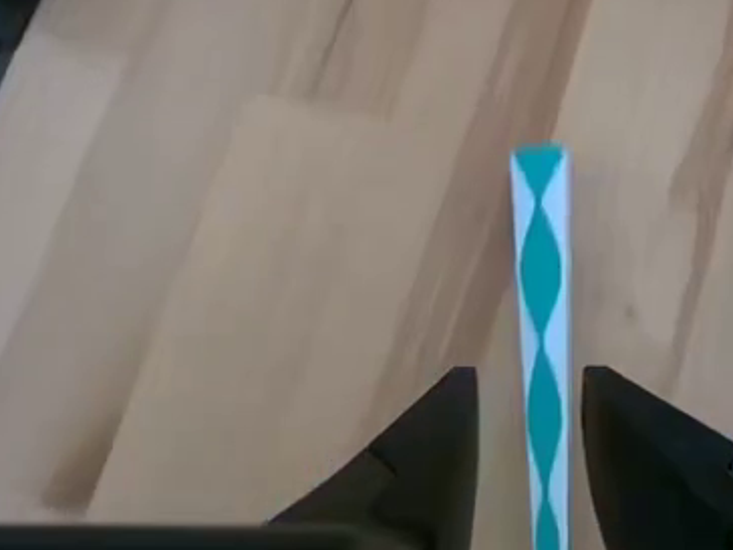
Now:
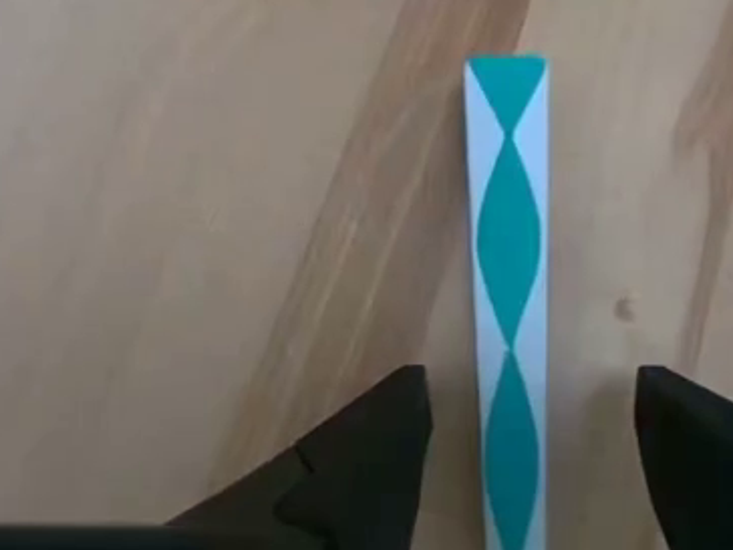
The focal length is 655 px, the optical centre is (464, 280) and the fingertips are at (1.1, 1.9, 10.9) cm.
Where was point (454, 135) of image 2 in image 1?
[506, 201]
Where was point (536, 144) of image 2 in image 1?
[558, 205]
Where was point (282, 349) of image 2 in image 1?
[400, 353]
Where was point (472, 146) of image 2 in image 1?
[515, 208]
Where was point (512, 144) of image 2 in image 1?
[541, 206]
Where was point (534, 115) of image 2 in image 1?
[559, 185]
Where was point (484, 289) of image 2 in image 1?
[524, 305]
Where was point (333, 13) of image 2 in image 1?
[430, 127]
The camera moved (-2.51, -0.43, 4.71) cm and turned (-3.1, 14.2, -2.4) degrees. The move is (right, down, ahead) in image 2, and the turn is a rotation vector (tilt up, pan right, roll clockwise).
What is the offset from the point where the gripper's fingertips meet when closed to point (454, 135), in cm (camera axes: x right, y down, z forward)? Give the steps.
In image 1: (506, 201)
Lens distortion: small
Without the rotation = (506, 201) rotated by (3.1, -14.2, 2.4) degrees = (346, 162)
Disparity in x = 346 - 454 = -108 px
Pixels from centre = 346 - 464 = -118 px
Depth = (focal length × move right - pixels from centre × move ahead) / disparity = (655 × (-2.51) - (-118) × 4.71) / (-108) = (-1644.05 - (-555.78)) / (-108) = -1088.27 / (-108) = 10.1 cm
Right of the camera = (x - centre x) × depth / focal length = (454 - 464) × 10.1 / 655 = -0.2 cm
Down from the camera = (y - centre y) × depth / focal length = (135 - 280) × 10.1 / 655 = -2.2 cm
Offset = (right, down, depth) - fingertips = (-0.2, -2.2, 10.1) - (1.1, 1.9, 10.9) = (-1.3, -4.1, -0.8) cm
Between the fingers? no
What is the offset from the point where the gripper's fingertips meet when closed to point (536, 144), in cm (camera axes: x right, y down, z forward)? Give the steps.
In image 1: (558, 205)
Lens distortion: small
Without the rotation = (558, 205) rotated by (3.1, -14.2, 2.4) degrees = (399, 170)
Disparity in x = 399 - 536 = -137 px
Pixels from centre = 399 - 464 = -65 px
Depth = (focal length × move right - pixels from centre × move ahead) / disparity = (655 × (-2.51) - (-65) × 4.71) / (-137) = (-1644.05 - (-306.15)) / (-137) = -1337.9 / (-137) = 9.8 cm
Right of the camera = (x - centre x) × depth / focal length = (536 - 464) × 9.8 / 655 = 1.1 cm
Down from the camera = (y - centre y) × depth / focal length = (144 - 280) × 9.8 / 655 = -2.0 cm
Offset = (right, down, depth) - fingertips = (1.1, -2.0, 9.8) - (1.1, 1.9, 10.9) = (0.0, -3.9, -1.1) cm
Between the fingers? no
